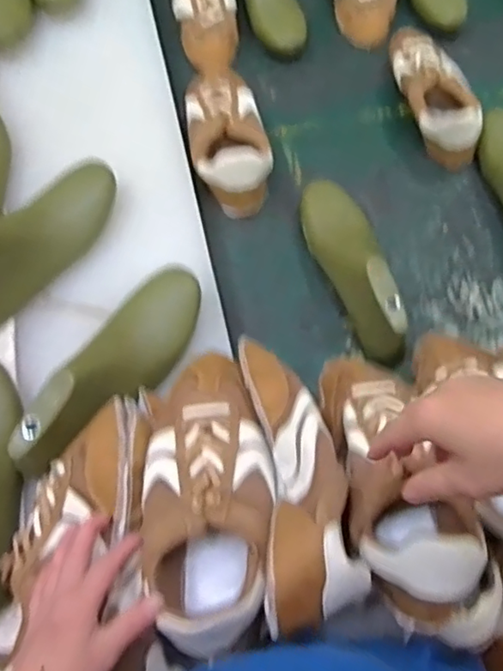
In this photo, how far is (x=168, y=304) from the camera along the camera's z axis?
618 mm

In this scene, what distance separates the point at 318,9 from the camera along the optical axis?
0.936 m

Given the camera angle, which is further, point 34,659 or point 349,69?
point 349,69

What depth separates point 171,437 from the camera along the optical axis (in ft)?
1.639

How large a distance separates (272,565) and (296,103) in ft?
2.208

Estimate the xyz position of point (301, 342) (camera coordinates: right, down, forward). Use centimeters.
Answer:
(6.0, 0.9, 68.4)

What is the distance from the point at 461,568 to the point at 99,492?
29.7 centimetres

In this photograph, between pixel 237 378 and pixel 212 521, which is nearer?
pixel 212 521

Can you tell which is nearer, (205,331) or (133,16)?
(205,331)

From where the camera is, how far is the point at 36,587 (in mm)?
473

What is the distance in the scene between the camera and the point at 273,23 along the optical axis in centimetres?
85.7

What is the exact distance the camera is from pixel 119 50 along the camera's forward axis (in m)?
0.838

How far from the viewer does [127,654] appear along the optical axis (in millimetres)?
442

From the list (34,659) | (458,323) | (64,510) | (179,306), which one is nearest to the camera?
(34,659)

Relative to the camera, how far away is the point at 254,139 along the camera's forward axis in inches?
29.60

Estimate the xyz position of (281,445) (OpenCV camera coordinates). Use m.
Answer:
(0.025, 0.089, 0.469)

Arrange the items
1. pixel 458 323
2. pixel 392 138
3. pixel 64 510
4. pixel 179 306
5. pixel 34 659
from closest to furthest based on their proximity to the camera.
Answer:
pixel 34 659
pixel 64 510
pixel 179 306
pixel 458 323
pixel 392 138

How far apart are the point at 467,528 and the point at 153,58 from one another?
0.743 m

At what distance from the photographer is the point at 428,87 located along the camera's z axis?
2.499ft

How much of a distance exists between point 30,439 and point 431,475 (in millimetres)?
357

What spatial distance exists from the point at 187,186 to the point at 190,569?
0.465 m

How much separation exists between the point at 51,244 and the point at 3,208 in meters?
0.098

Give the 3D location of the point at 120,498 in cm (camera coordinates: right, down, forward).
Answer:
(-10.9, 13.7, 49.4)
